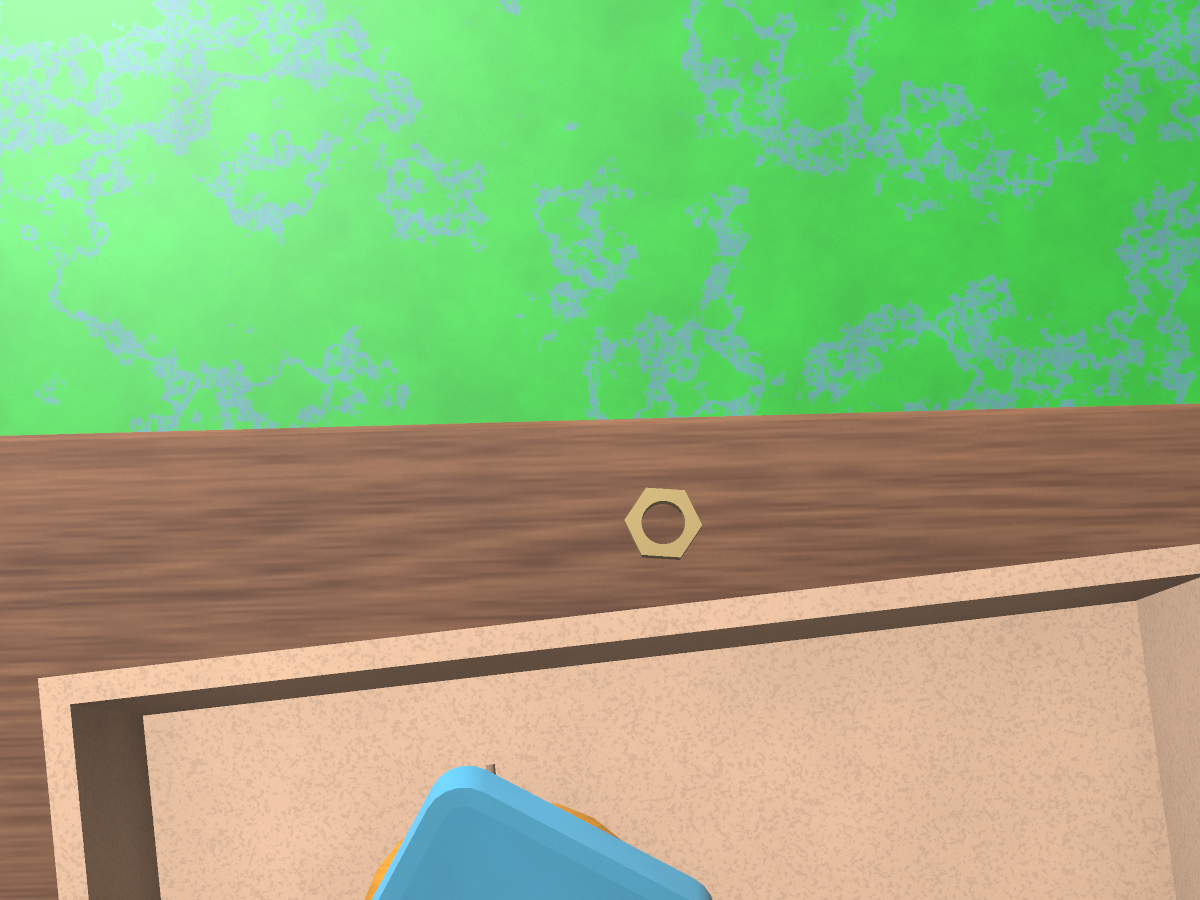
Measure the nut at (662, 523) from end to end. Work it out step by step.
Real size ≈ 2.2 cm
Edge pixels: (646, 489), (680, 558)
Size in pixels = √((680 - 646)² + (558 - 489)²) = 77 px
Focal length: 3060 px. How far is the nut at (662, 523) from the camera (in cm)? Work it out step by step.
Depth = focal length × real size / size in pixels = 3060 × 2.2 / 77 = 87.4 cm
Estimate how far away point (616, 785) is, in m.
0.871
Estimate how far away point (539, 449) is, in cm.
88.4
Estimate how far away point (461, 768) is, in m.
0.776
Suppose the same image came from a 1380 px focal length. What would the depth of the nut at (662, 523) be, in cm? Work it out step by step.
Depth = focal length × real size / size in pixels = 1380 × 2.2 / 77 = 39.4 cm
